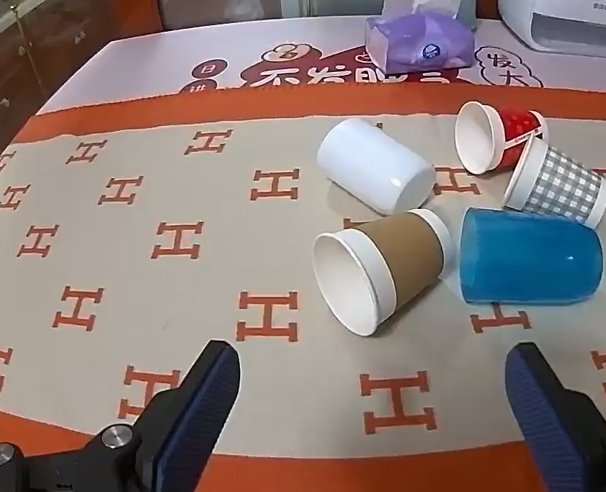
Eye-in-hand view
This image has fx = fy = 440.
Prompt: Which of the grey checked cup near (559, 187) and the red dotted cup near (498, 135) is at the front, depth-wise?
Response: Of the grey checked cup near (559, 187) and the red dotted cup near (498, 135), nearest the camera position is the grey checked cup.

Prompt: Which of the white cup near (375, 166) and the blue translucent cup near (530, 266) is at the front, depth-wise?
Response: Of the white cup near (375, 166) and the blue translucent cup near (530, 266), nearest the camera position is the blue translucent cup.

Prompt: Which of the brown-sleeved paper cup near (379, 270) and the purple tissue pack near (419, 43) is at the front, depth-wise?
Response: Of the brown-sleeved paper cup near (379, 270) and the purple tissue pack near (419, 43), nearest the camera position is the brown-sleeved paper cup.

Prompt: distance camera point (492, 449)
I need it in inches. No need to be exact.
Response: Point (492, 449) has a depth from the camera of 10 inches.

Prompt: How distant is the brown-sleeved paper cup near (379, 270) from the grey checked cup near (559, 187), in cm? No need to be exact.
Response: Measured in 3D, the distance from the grey checked cup near (559, 187) to the brown-sleeved paper cup near (379, 270) is 18 centimeters.

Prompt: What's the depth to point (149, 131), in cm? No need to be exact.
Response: Along the camera's viewing axis, point (149, 131) is 53 centimeters out.

